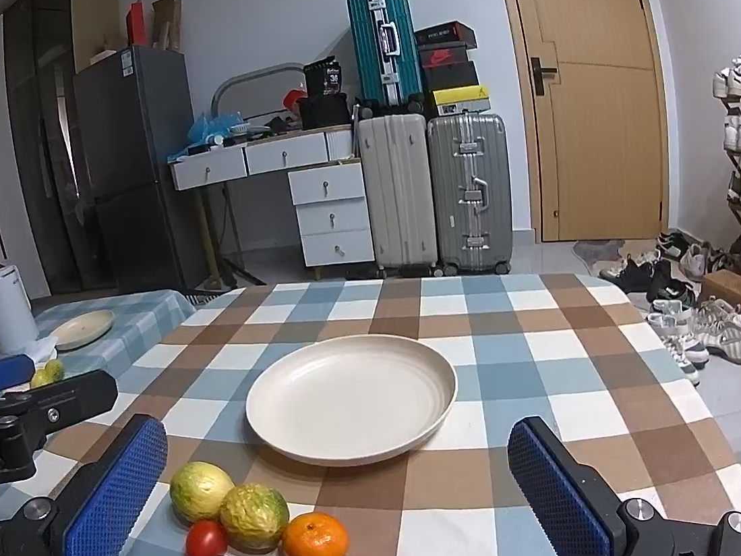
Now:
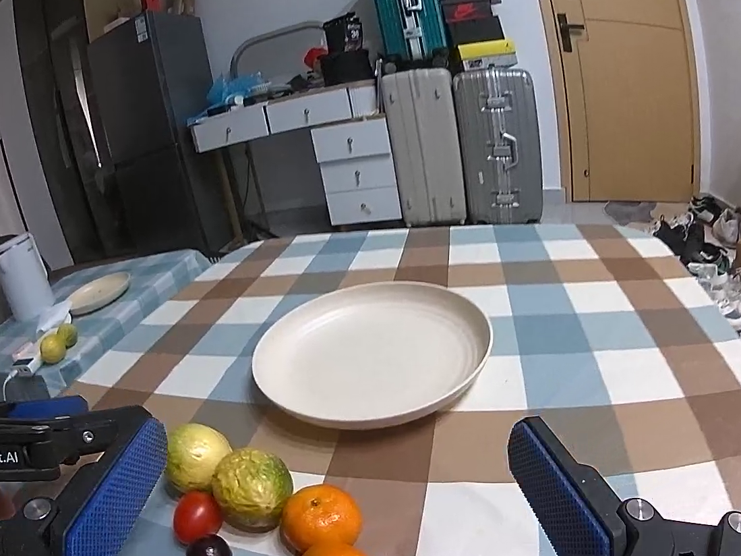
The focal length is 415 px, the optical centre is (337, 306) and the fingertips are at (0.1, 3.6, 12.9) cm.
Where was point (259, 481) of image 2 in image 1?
[263, 510]
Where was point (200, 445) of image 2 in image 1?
[208, 480]
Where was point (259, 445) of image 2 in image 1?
[257, 480]
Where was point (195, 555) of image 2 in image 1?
out of view
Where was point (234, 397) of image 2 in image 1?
[229, 437]
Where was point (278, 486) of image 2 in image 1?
[279, 513]
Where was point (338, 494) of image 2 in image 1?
[329, 519]
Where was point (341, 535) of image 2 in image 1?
[333, 552]
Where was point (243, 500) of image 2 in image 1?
[250, 526]
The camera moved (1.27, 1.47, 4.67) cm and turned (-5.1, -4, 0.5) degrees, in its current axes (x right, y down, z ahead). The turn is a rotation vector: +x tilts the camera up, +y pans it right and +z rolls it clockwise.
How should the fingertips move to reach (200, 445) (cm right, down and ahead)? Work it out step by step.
Same point in image 1: (208, 480)
Lens distortion: too large to triangulate
Depth ≈ 23.8 cm
Right of the camera ≈ -8.5 cm
Down from the camera ≈ 8.6 cm
From the fingertips = (right, down, depth) − fingertips = (-8.5, 8.6, 23.8) − (0.1, 3.6, 12.9) = (-8.6, 5.0, 10.9) cm
Would closing now pinch that exact spot? no
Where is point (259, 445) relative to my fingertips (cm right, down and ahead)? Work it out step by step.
Same point in image 1: (257, 480)
Lens distortion: too large to triangulate
Depth ≈ 28.7 cm
Right of the camera ≈ -5.7 cm
Down from the camera ≈ 10.2 cm
From the fingertips = (right, down, depth) − fingertips = (-5.7, 10.2, 28.7) − (0.1, 3.6, 12.9) = (-5.8, 6.6, 15.8) cm
Would closing now pinch that exact spot? no
